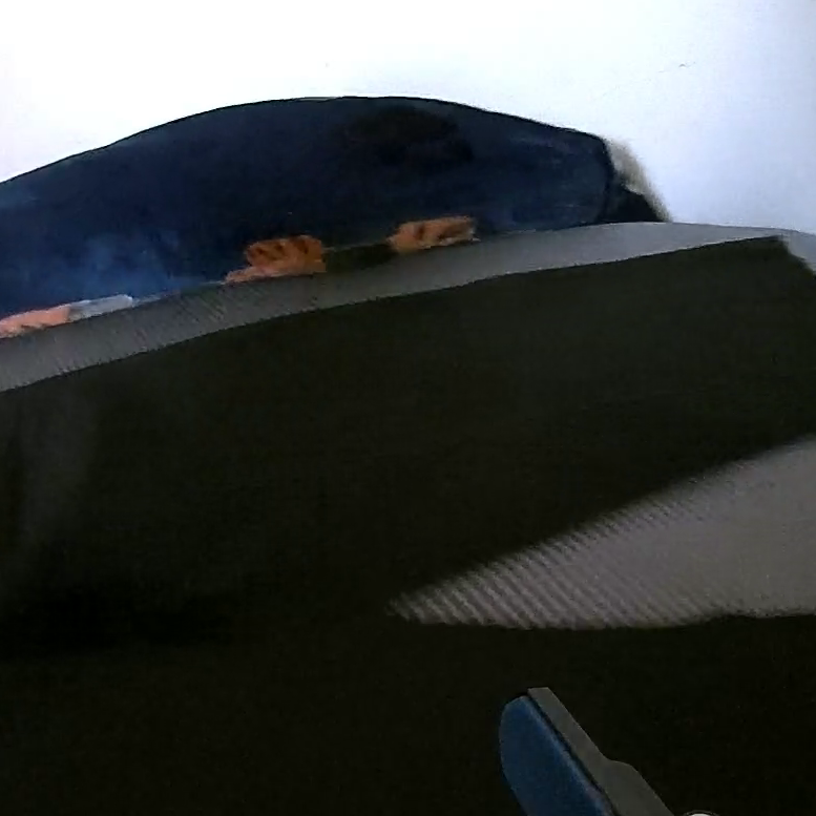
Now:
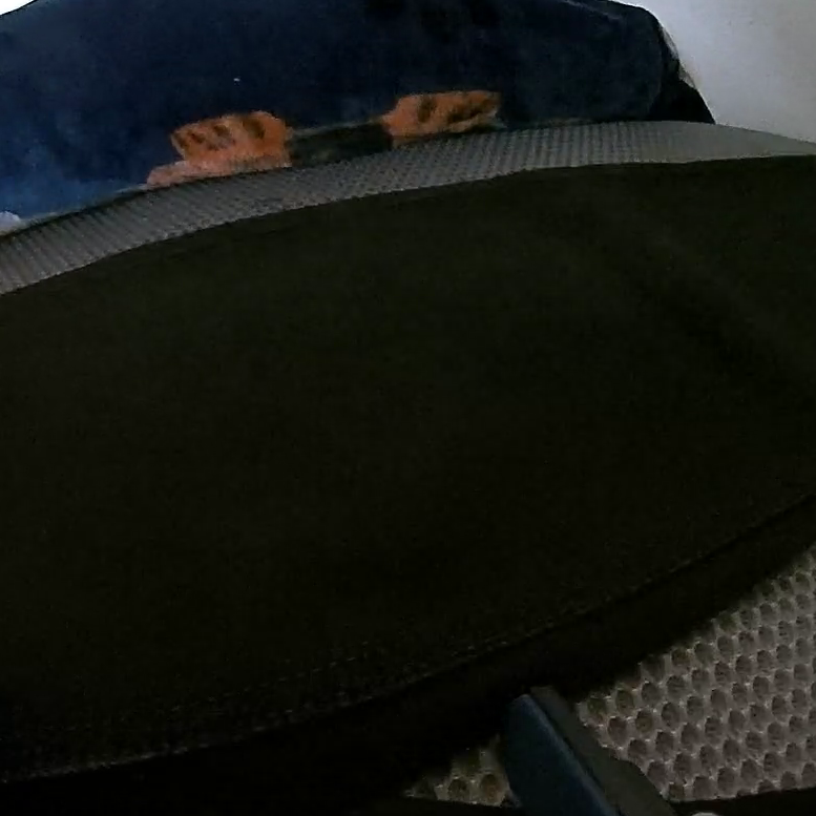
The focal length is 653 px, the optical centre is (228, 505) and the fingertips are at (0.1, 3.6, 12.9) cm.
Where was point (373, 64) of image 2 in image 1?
[382, 200]
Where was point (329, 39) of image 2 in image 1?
[351, 181]
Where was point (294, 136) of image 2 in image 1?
[329, 251]
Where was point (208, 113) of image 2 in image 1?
[269, 235]
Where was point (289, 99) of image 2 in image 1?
[324, 225]
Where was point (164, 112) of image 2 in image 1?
[239, 233]
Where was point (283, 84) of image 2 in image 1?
[320, 214]
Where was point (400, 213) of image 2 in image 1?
[401, 312]
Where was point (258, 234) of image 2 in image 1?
[300, 326]
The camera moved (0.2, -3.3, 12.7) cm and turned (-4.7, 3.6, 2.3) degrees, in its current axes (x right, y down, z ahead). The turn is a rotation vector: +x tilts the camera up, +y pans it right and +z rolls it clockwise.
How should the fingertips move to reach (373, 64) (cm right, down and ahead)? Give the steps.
Same point in image 1: (382, 200)
Lens distortion: too large to triangulate
Depth ≈ 23.5 cm
Right of the camera ≈ 6.4 cm
Down from the camera ≈ -19.5 cm
Offset = (right, down, depth) - fingertips = (6.4, -19.5, 23.5) - (0.1, 3.6, 12.9) = (6.3, -23.1, 10.6) cm
Is that point where the fingertips would close? no
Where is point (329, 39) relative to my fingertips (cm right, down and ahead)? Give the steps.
Same point in image 1: (351, 181)
Lens distortion: too large to triangulate
Depth ≈ 23.0 cm
Right of the camera ≈ 4.4 cm
Down from the camera ≈ -20.5 cm
Offset = (right, down, depth) - fingertips = (4.4, -20.5, 23.0) - (0.1, 3.6, 12.9) = (4.3, -24.1, 10.1) cm
Is that point where the fingertips would close? no
